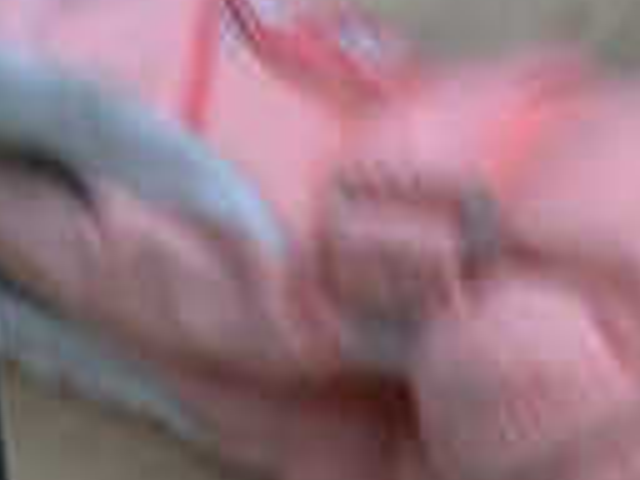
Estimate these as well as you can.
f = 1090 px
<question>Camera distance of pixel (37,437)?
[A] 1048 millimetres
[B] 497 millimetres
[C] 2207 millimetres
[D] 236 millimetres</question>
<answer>[D] 236 millimetres</answer>
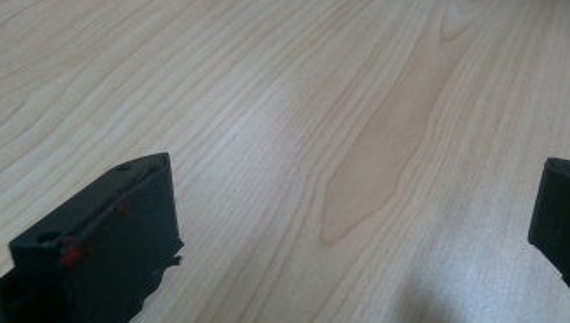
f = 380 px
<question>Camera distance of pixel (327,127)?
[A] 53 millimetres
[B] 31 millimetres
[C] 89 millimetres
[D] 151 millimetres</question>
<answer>[D] 151 millimetres</answer>
